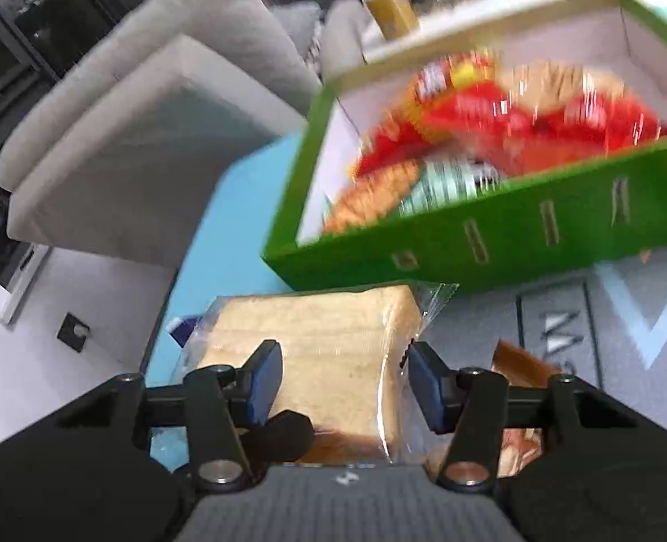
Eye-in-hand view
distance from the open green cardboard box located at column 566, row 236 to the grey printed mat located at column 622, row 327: 52 mm
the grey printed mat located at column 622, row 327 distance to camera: 161 mm
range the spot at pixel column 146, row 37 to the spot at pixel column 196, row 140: 156 mm
